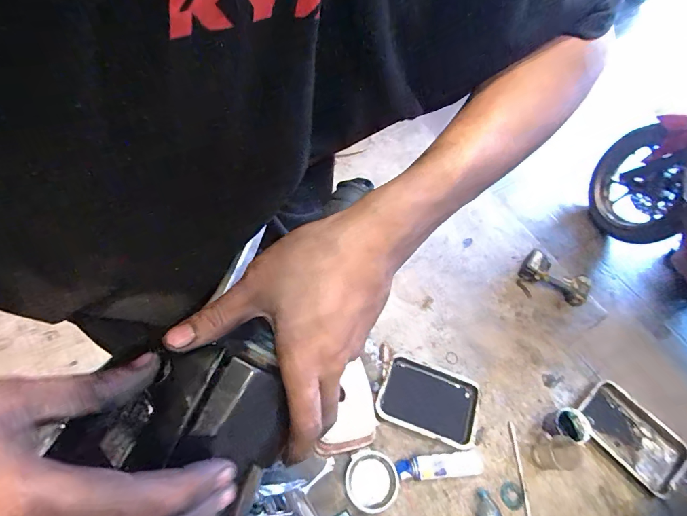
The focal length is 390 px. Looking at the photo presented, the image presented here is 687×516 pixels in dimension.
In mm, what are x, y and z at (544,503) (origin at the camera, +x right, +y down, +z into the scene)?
(590, 721, 1140)

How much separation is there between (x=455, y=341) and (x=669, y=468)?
699 millimetres

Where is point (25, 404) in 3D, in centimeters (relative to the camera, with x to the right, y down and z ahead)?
(-13.4, 6.1, 16.3)

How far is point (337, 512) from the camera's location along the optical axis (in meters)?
1.103

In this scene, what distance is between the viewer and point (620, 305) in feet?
4.941

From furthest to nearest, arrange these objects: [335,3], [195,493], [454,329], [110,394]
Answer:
[454,329]
[335,3]
[110,394]
[195,493]

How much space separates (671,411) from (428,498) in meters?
0.795

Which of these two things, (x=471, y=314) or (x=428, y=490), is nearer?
(x=428, y=490)

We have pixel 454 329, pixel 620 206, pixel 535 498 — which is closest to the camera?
pixel 535 498

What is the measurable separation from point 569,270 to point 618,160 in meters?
0.504

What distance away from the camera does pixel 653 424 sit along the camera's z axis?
1.222m

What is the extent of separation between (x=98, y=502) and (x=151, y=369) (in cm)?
7.1

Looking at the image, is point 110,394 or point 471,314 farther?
point 471,314

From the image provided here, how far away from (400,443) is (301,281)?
1.144 metres

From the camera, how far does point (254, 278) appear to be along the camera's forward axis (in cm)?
21.7

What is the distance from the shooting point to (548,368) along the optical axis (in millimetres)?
1322

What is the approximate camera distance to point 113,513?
0.454 feet

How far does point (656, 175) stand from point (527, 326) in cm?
70.1

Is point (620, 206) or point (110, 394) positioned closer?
point (110, 394)

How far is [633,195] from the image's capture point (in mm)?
1516

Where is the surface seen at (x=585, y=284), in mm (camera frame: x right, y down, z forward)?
(886, 96, 1420)

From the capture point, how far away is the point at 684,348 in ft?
4.393

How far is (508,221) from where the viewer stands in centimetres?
170.2
